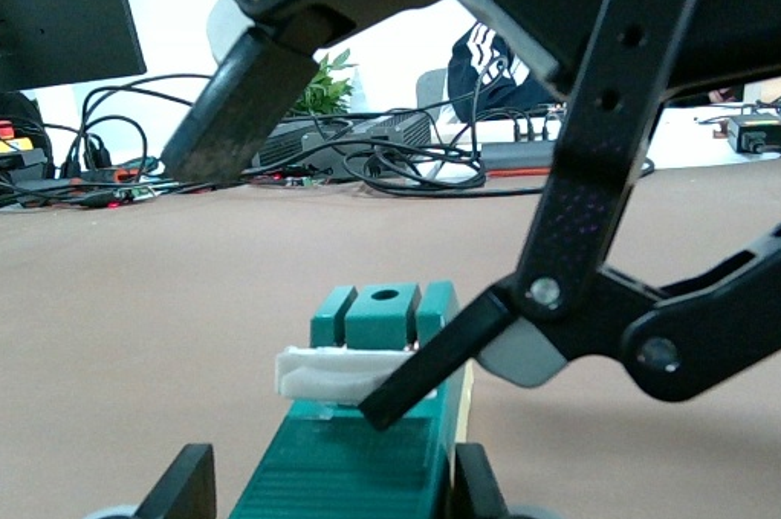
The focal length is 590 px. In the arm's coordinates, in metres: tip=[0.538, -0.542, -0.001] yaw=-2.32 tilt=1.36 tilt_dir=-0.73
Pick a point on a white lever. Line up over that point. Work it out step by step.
White lever: at (330, 371)
Going straight down, the gripper lands at: (343, 492)
Offset right in the picture ≈ 0.002 m
Offset up in the picture ≈ -0.011 m, ignoring height (the point only appears above the landing spot because of the viewpoint)
Picture right, in the arm's axes = (cos(yaw), sin(yaw)) = (cos(-2.32), sin(-2.32)) = (-0.681, -0.732)
Picture up, in the arm's axes = (-sin(yaw), cos(yaw)) = (0.732, -0.681)
Move = offset right × picture right + offset up × picture up = 0.002 × (-0.681, -0.732) + (-0.011) × (0.732, -0.681) = (-0.009, 0.006) m
Goal = tip + move = (0.538, -0.542) + (-0.009, 0.006) = (0.529, -0.536) m
Distance to move = √((-0.009)² + 0.006²) = 0.011 m
Lined up before the move (within 0.02 m)? 0.011 < 0.02, so yes
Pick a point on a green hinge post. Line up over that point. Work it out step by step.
Green hinge post: at (384, 315)
Going straight down, the gripper lands at: (343, 492)
Offset right in the picture ≈ 0.016 m
Offset up in the picture ≈ 0.021 m
Picture right, in the arm's axes = (cos(yaw), sin(yaw)) = (cos(-2.32), sin(-2.32)) = (-0.681, -0.732)
Picture up, in the arm's axes = (-sin(yaw), cos(yaw)) = (0.732, -0.681)
Move = offset right × picture right + offset up × picture up = 0.016 × (-0.681, -0.732) + 0.021 × (0.732, -0.681) = (0.004, -0.026) m
Goal = tip + move = (0.538, -0.542) + (0.004, -0.026) = (0.542, -0.568) m
Distance to move = √(0.004² + (-0.026)²) = 0.026 m
Lined up before the move (within 0.02 m)? 0.026 ≥ 0.02, so no
